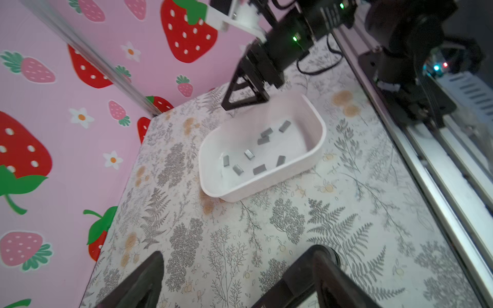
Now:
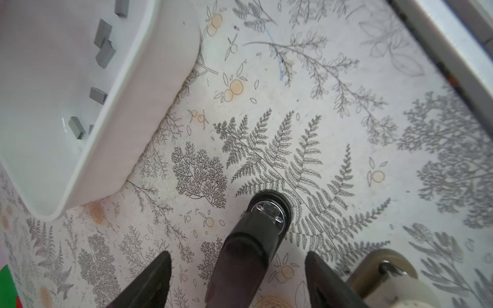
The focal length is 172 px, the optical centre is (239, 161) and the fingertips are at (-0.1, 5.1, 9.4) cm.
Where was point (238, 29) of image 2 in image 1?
[339, 165]
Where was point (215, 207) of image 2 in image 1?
[290, 241]
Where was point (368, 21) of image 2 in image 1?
[408, 194]
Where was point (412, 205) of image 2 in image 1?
[418, 299]
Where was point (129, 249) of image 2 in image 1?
[217, 239]
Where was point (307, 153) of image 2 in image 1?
[359, 239]
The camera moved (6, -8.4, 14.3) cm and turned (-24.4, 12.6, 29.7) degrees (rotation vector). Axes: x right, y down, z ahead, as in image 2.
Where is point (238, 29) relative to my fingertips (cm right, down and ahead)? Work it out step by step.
Same point in image 1: (339, 165)
Lens distortion: small
With the camera's turn undone = (339, 165) rotated by (24.4, -12.6, -29.7) degrees = (274, 49)
Disparity in x = 274 − 238 = 36 px
Pixels from centre = 274 − 239 = 35 px
Depth = (focal length × move right − pixels from centre × move ahead) / disparity = (172 × 6 − 35 × 14.3) / 36 = (1032 − 500.5) / 36 = 531.5 / 36 = 14.8 cm
Right of the camera ≈ -0.1 cm
Down from the camera ≈ -10.7 cm
Offset = (right, down, depth) − fingertips = (-0.1, -10.7, 14.8) − (-0.1, 5.1, 9.4) = (0.0, -15.8, 5.4) cm
Between the fingers? no
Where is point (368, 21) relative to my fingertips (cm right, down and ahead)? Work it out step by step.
Same point in image 1: (408, 194)
Lens distortion: small
With the camera's turn undone = (408, 194) rotated by (24.4, -12.6, -29.7) degrees = (337, 49)
Disparity in x = 337 − 368 = -31 px
Pixels from centre = 337 − 239 = 98 px
Depth = (focal length × move right − pixels from centre × move ahead) / disparity = (172 × 6 − 98 × 14.3) / (-31) = (1032 − 1401.4) / (-31) = -369.4 / (-31) = 11.9 cm
Right of the camera ≈ 8.9 cm
Down from the camera ≈ -9.1 cm
Offset = (right, down, depth) − fingertips = (8.9, -9.1, 11.9) − (-0.1, 5.1, 9.4) = (9.0, -14.2, 2.5) cm
Between the fingers? no
